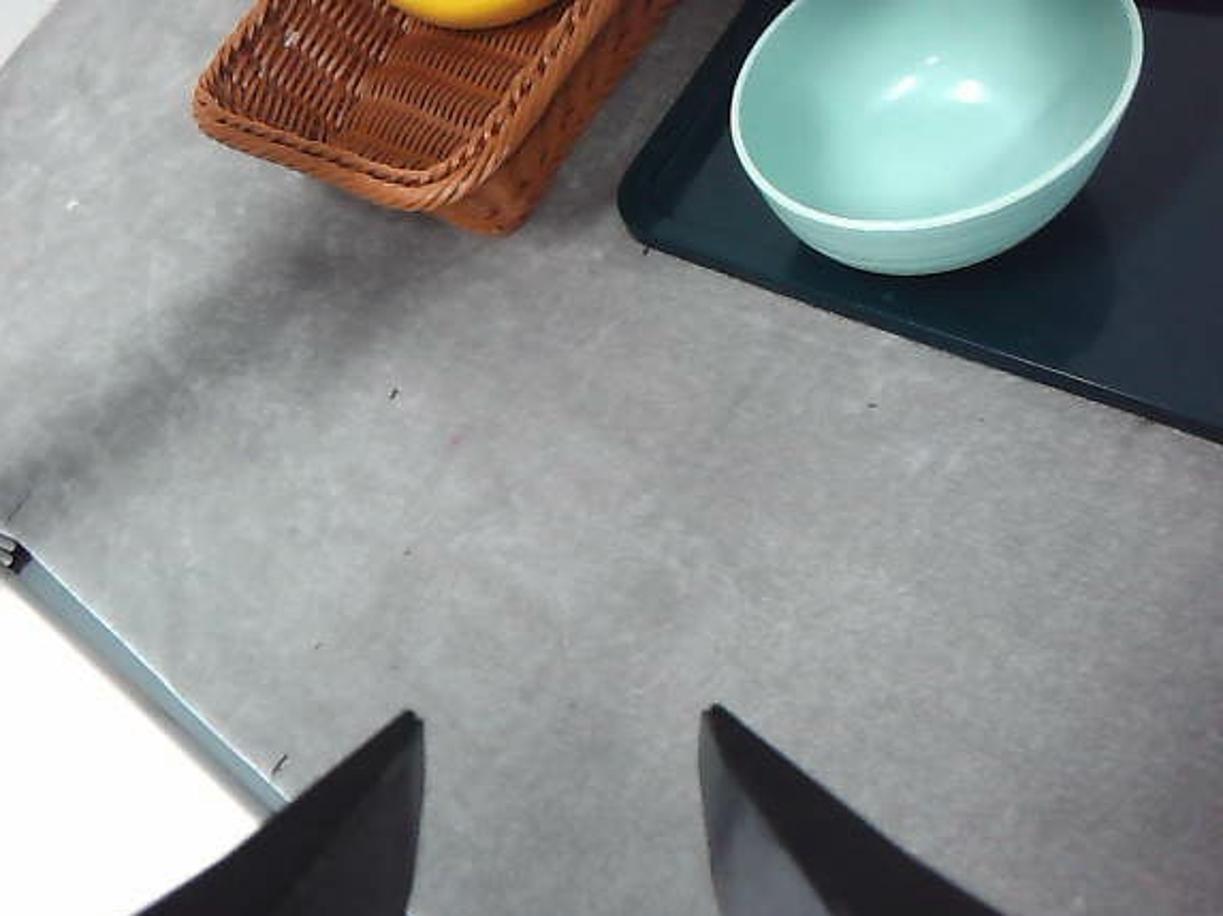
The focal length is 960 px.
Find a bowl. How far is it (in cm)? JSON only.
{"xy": [935, 129], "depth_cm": 35.6}
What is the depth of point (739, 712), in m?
0.303
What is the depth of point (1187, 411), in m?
0.282
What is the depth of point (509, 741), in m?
0.329
